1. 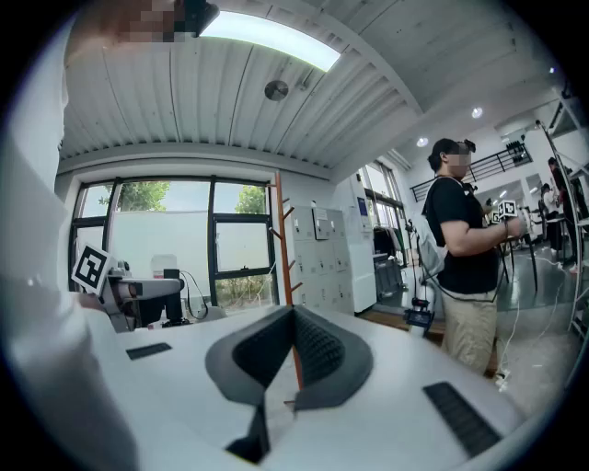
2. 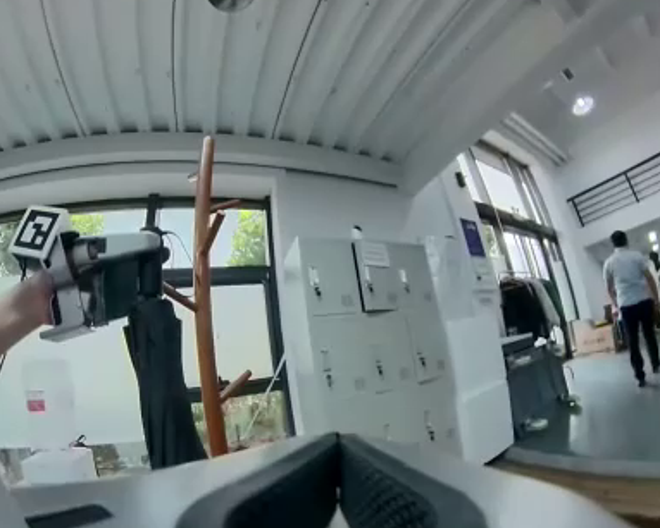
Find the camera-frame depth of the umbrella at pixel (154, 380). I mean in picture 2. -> It's about 0.24 m away.
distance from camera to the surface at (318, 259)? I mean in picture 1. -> Roughly 1.71 m.
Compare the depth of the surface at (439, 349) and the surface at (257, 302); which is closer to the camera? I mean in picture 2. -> The nearer one is the surface at (439, 349).
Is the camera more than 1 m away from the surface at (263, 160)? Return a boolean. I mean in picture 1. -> true
